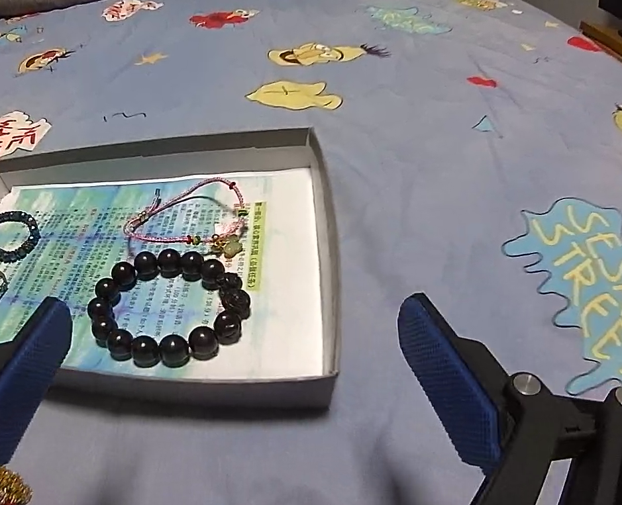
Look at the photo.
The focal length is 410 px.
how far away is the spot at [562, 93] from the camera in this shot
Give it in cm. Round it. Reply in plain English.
I'd estimate 41 centimetres.

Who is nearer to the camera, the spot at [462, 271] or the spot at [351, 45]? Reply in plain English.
Pretty sure it's the spot at [462, 271].

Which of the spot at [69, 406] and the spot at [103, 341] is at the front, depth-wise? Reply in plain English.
It's the spot at [69, 406].

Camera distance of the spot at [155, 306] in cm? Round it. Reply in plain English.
Roughly 22 centimetres from the viewpoint.

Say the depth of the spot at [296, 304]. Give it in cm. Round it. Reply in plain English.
Roughly 22 centimetres.

